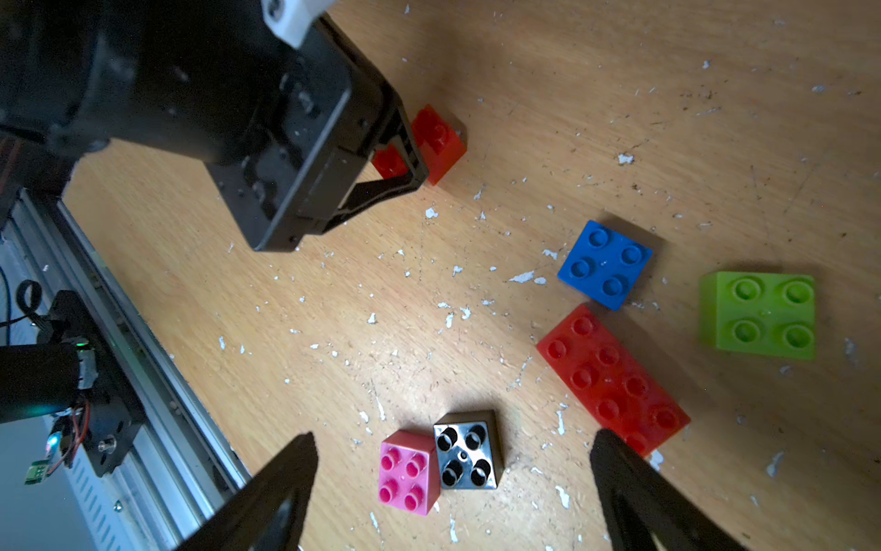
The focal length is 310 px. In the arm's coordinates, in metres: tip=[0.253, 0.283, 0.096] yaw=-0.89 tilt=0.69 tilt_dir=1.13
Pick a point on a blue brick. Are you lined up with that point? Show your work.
Blue brick: pixel (604, 265)
Where the gripper would land if lowered straight down: (499, 390)
Offset right in the image ≈ 0.056 m
Offset up in the image ≈ 0.061 m
Image right, in the arm's axes = (cos(yaw), sin(yaw)) = (cos(-0.89), sin(-0.89)) = (0.629, -0.777)
Image up, in the arm's axes = (-sin(yaw), cos(yaw)) = (0.777, 0.629)
Move = offset right · image right + offset up · image up = 0.056 · (0.629, -0.777) + 0.061 · (0.777, 0.629) = (0.083, -0.005) m
Target = tip + move = (0.253, 0.283) + (0.083, -0.005) = (0.336, 0.278) m
Length of the move = √(0.083² + (-0.005)²) = 0.083 m
Lined up (within 0.02 m)? 0.083 ≥ 0.02, so no
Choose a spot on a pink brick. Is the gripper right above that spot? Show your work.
Pink brick: pixel (408, 454)
Where the gripper would land if lowered straight down: (499, 390)
Offset right in the image ≈ -0.049 m
Offset up in the image ≈ -0.034 m
Image right, in the arm's axes = (cos(yaw), sin(yaw)) = (cos(-0.89), sin(-0.89)) = (0.629, -0.777)
Image up, in the arm's axes = (-sin(yaw), cos(yaw)) = (0.777, 0.629)
Move = offset right · image right + offset up · image up = -0.049 · (0.629, -0.777) + (-0.034) · (0.777, 0.629) = (-0.057, 0.017) m
Target = tip + move = (0.253, 0.283) + (-0.057, 0.017) = (0.196, 0.300) m
Length of the move = √((-0.057)² + 0.017²) = 0.059 m
Lined up (within 0.02 m)? 0.059 ≥ 0.02, so no
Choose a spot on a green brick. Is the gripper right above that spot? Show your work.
Green brick: pixel (757, 308)
Where the gripper would land if lowered straight down: (499, 390)
Offset right in the image ≈ 0.112 m
Offset up in the image ≈ 0.042 m
Image right, in the arm's axes = (cos(yaw), sin(yaw)) = (cos(-0.89), sin(-0.89)) = (0.629, -0.777)
Image up, in the arm's axes = (-sin(yaw), cos(yaw)) = (0.777, 0.629)
Move = offset right · image right + offset up · image up = 0.112 · (0.629, -0.777) + 0.042 · (0.777, 0.629) = (0.103, -0.061) m
Target = tip + move = (0.253, 0.283) + (0.103, -0.061) = (0.356, 0.222) m
Length of the move = √(0.103² + (-0.061)²) = 0.120 m
Lined up (within 0.02 m)? 0.120 ≥ 0.02, so no
